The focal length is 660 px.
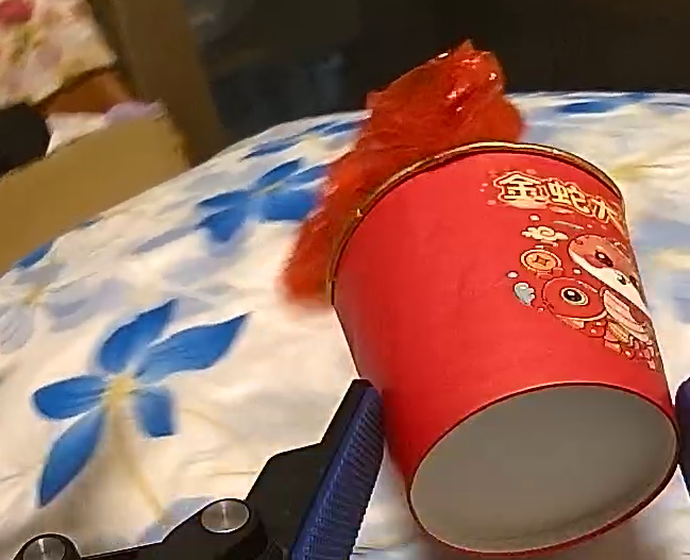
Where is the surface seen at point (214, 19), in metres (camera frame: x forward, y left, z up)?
(1.142, 0.269, 0.475)

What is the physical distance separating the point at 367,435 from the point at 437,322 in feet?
0.08

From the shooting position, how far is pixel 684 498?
14.8 cm

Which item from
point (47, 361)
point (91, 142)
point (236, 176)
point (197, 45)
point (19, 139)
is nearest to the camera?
point (19, 139)

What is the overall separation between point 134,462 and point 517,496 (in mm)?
155

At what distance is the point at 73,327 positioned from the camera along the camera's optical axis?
12.14 inches

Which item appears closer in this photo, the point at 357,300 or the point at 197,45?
the point at 357,300

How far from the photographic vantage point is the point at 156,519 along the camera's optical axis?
7.75 inches

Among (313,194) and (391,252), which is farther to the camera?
(313,194)

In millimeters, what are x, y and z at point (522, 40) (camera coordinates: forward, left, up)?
(1026, -292, 412)

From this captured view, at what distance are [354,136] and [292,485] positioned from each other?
404mm

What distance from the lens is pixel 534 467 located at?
0.357ft

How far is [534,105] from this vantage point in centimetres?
42.1

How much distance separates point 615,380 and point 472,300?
3.0 centimetres

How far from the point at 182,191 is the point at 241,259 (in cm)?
14.9

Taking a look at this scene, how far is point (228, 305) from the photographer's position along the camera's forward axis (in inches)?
11.61

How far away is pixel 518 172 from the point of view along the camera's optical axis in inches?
5.57

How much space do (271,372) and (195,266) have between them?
0.11 meters

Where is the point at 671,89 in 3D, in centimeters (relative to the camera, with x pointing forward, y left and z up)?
(78.5, -44.3, 26.6)

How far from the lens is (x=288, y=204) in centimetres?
37.2

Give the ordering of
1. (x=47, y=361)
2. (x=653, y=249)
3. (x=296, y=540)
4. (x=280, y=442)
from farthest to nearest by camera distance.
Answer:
(x=47, y=361) > (x=653, y=249) > (x=280, y=442) > (x=296, y=540)

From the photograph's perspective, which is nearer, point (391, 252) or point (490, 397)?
point (490, 397)

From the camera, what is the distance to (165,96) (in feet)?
3.73
